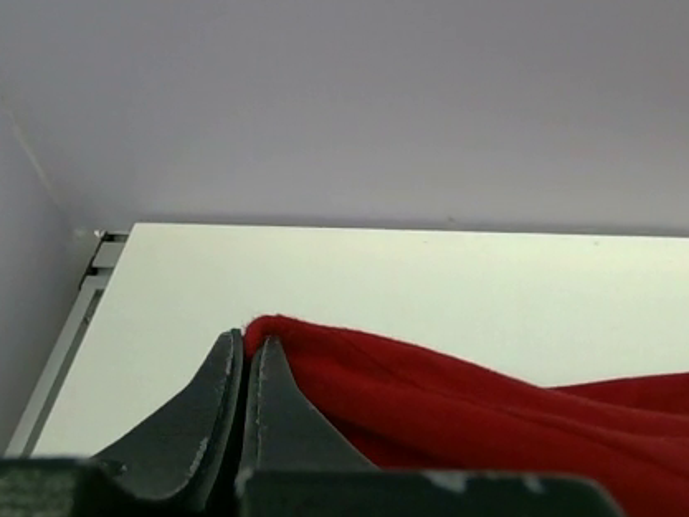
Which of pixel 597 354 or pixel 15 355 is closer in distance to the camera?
pixel 597 354

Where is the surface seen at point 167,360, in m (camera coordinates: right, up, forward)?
(-0.098, -0.057, 0.348)

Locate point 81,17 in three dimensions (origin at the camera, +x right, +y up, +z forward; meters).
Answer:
(-0.130, 0.120, 0.311)

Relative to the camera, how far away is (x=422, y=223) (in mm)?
390

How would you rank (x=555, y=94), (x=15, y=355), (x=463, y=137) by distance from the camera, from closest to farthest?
1. (x=555, y=94)
2. (x=463, y=137)
3. (x=15, y=355)

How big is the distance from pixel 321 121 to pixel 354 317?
106 millimetres

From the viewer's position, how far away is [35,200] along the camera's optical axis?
395 mm

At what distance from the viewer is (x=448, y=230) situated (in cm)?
39.0

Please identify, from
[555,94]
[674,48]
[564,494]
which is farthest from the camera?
[555,94]

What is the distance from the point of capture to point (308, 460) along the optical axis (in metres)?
0.08

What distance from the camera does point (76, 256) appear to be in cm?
42.8

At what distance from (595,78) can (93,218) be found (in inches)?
12.44

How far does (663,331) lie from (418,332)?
116mm

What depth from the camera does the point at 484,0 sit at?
27.8 cm

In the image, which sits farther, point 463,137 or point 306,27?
point 463,137

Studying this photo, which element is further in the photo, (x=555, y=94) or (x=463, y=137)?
(x=463, y=137)

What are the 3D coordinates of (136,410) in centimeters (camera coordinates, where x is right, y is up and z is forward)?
(-11.0, -8.0, 33.0)

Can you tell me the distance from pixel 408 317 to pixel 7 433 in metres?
0.25

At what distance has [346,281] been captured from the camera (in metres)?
0.37

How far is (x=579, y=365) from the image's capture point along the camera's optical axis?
319mm

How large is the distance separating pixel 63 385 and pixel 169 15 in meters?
0.21

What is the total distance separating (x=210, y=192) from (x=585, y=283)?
0.720 feet

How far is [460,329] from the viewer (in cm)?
34.0
